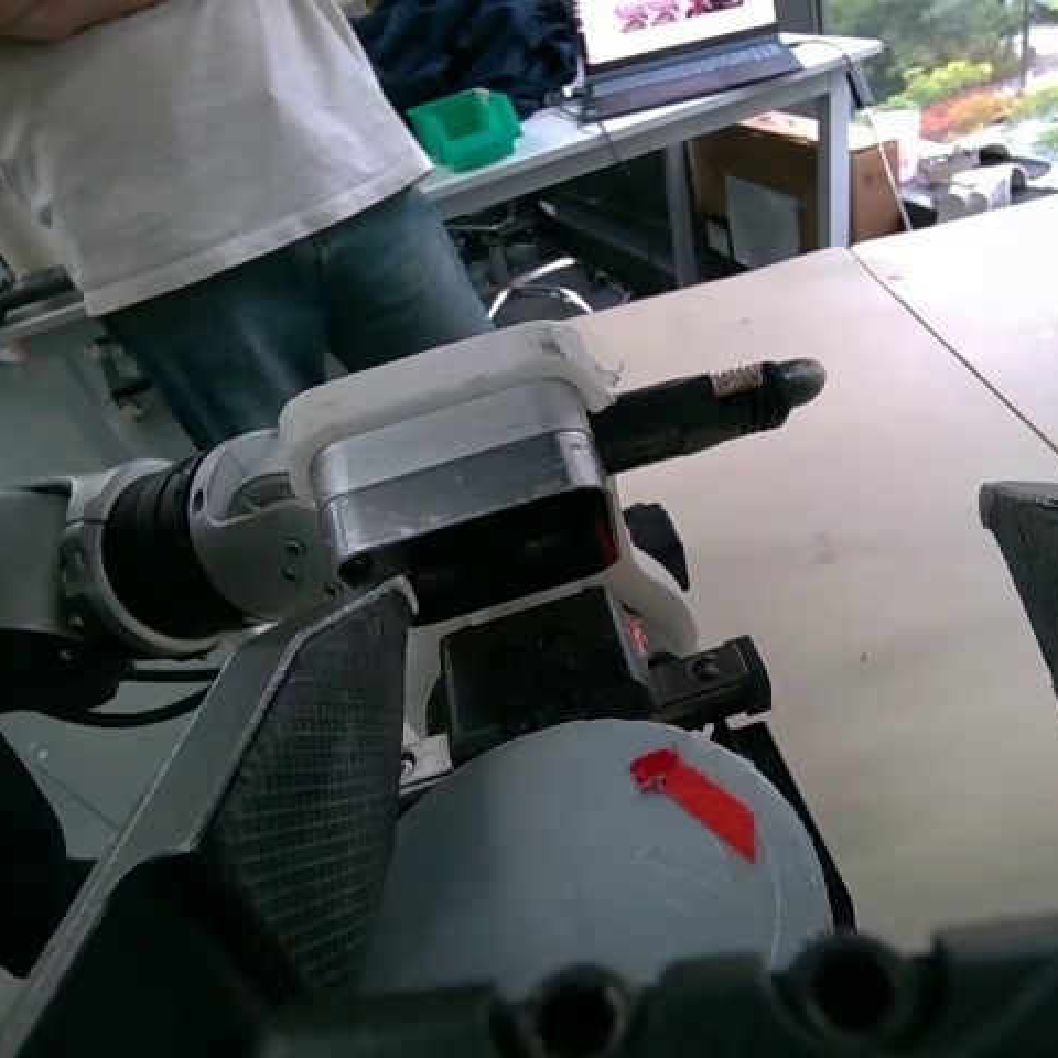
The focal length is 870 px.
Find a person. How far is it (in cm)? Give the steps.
Location: (212, 131)
Edge pixels: (64, 247), (373, 68)
Size in the image = sqrt((373 - 64)**2 + (247 - 68)**2) = 357 px
True size ~ 39.4 cm
Depth = focal length * true size / size in the image = 870 * 39.4 / 357 = 96.0 cm
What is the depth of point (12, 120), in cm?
89.3
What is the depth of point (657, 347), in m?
0.559
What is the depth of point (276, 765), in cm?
6.8
